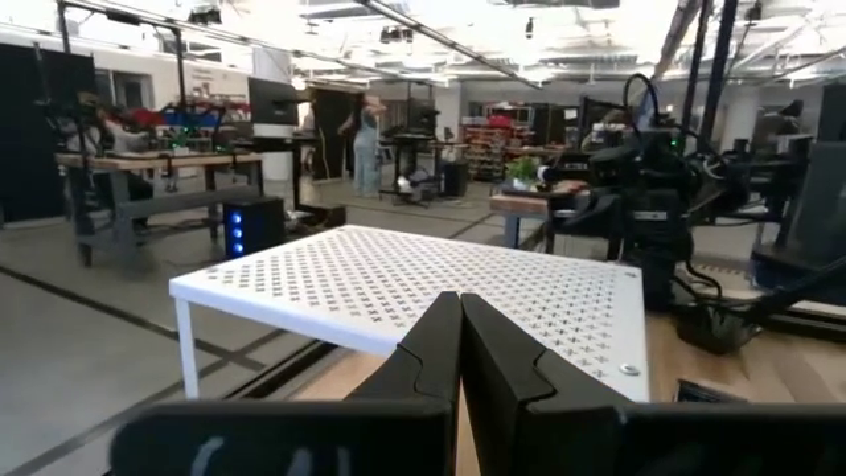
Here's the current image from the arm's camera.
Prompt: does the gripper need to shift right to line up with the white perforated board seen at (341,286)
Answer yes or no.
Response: no

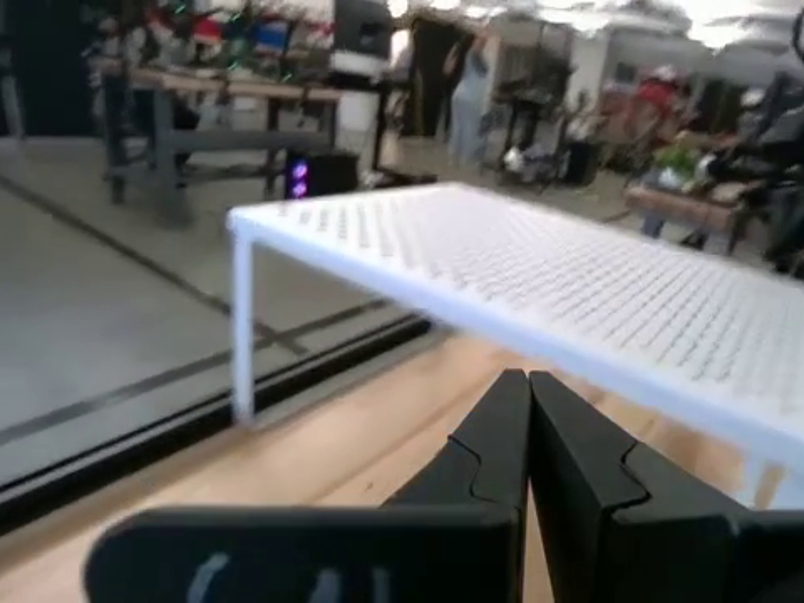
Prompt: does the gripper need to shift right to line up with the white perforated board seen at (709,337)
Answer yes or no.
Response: yes

